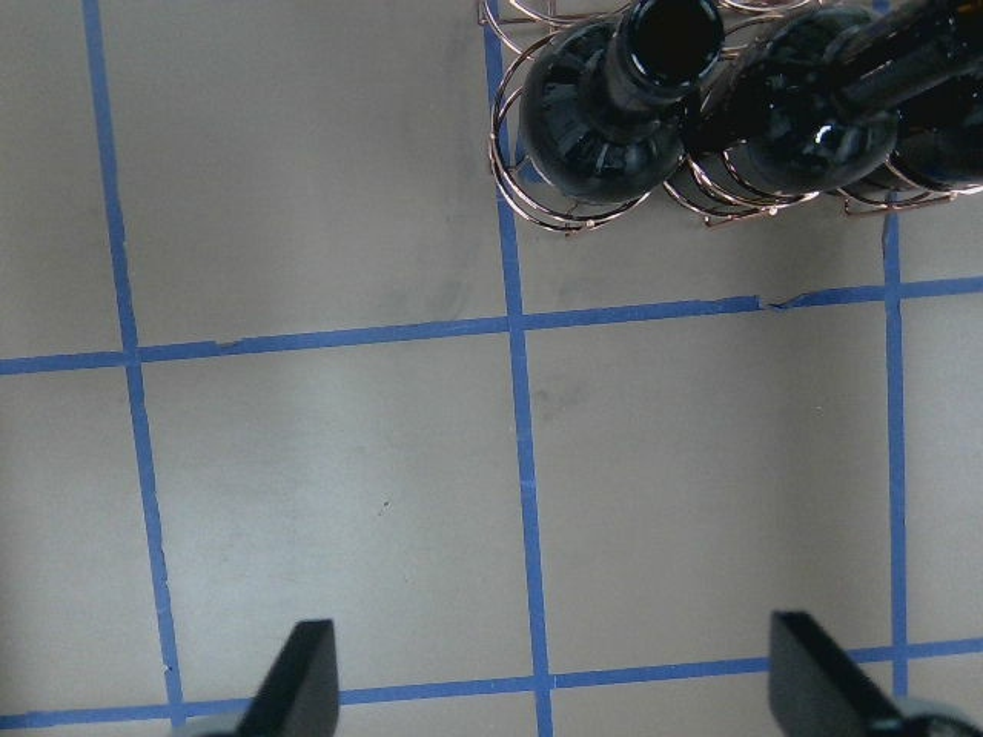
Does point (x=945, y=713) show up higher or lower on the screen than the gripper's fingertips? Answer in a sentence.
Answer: Point (x=945, y=713) is lower in the frame.
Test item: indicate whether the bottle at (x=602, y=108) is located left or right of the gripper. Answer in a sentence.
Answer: Horizontally, the bottle at (x=602, y=108) is offset from the gripper to the right.
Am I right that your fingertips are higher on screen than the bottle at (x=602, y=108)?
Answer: No.
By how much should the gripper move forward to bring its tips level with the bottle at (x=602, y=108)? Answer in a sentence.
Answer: The forward distance from the fingertips along the approach axis to the bottle at (x=602, y=108) is 8.9 centimeters.
